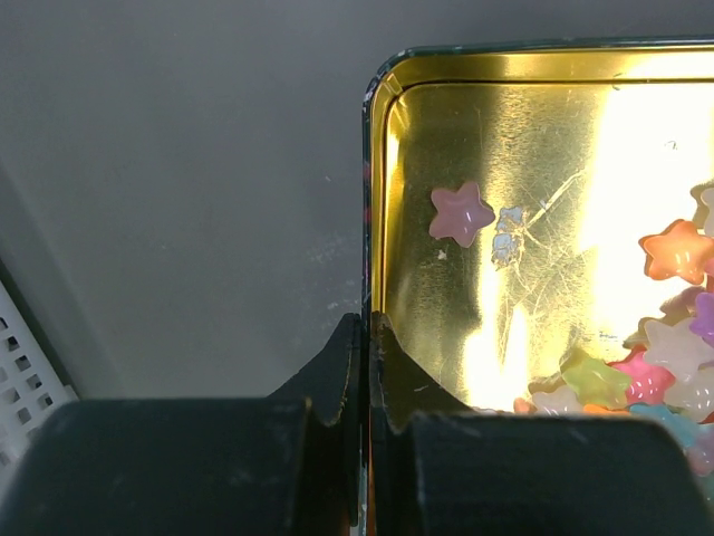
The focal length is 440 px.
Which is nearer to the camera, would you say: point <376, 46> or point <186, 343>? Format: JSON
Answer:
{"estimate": "point <376, 46>"}
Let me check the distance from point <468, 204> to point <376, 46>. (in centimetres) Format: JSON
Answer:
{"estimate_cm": 6}
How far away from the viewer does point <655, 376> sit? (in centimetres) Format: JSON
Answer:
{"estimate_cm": 16}
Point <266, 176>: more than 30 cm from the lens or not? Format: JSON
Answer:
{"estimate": false}
